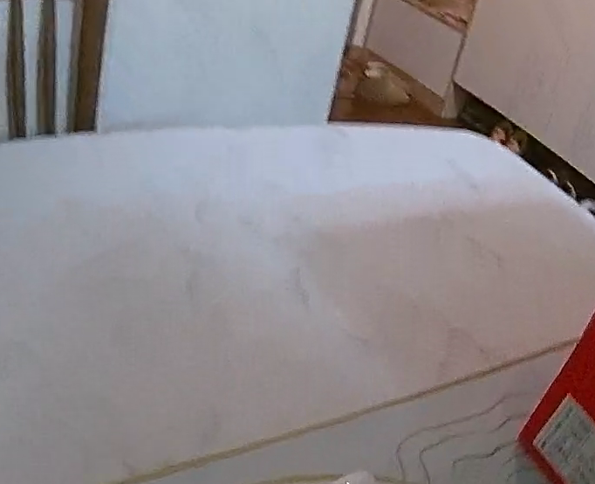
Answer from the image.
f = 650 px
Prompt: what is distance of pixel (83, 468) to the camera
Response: 255mm

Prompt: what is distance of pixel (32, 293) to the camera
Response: 336mm

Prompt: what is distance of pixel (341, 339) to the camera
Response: 360mm

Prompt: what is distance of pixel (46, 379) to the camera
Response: 290mm

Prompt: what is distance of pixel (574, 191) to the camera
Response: 2265mm

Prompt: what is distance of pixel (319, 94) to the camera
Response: 1413mm

